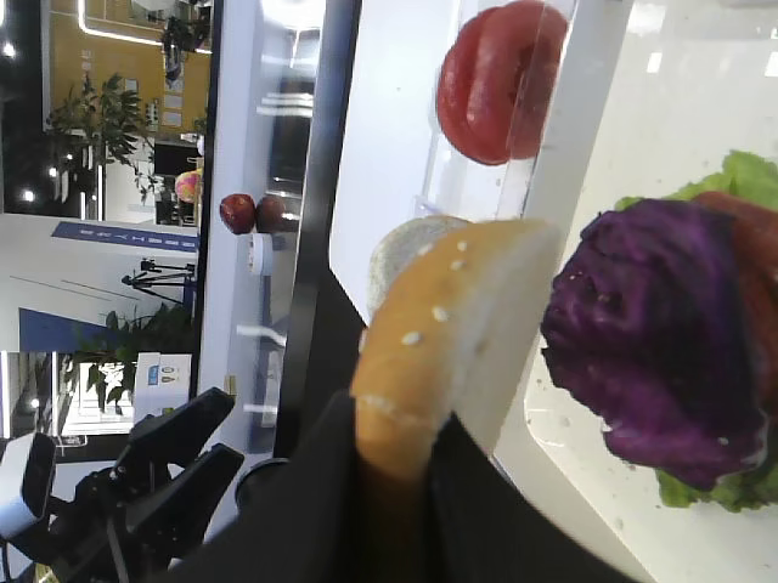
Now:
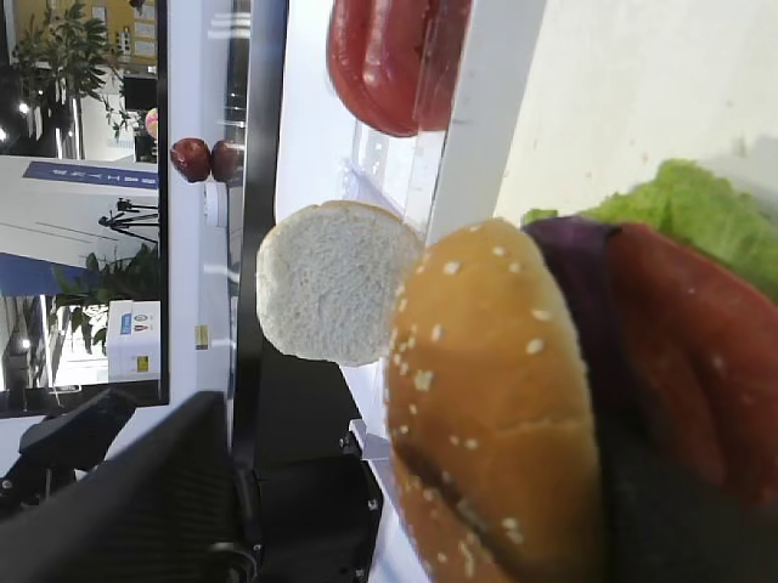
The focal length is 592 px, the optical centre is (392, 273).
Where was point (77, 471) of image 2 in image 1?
[171, 465]
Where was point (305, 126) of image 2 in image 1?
[368, 175]
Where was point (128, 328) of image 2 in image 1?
[155, 379]
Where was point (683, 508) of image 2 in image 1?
on the gripper
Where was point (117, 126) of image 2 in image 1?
[144, 190]
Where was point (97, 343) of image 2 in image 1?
[111, 401]
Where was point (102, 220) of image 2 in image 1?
[125, 279]
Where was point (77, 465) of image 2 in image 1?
[174, 459]
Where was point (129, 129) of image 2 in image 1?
[156, 193]
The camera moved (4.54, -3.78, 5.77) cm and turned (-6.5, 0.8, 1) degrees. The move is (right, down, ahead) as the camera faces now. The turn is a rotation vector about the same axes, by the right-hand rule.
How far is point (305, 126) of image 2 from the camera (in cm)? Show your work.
Match in image 1: (368, 175)
Lens distortion: small
Corrected for the turn = (368, 175) rotated by (6.5, -0.8, -1) degrees = (357, 105)
Shift in x = 357 - 305 = 52 px
Pixels from centre = 357 - 392 = -35 px
Depth = (focal length * move right - pixels from centre * move ahead) / shift = (592 * 4.54 - (-35) * 5.77) / 52 = (2687.68 - (-201.95)) / 52 = 2889.63 / 52 = 55.6 cm
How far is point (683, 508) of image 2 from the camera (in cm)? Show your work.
Match in image 1: it moves with the camera, so can't triangulate
Depth ~ 7.7 cm
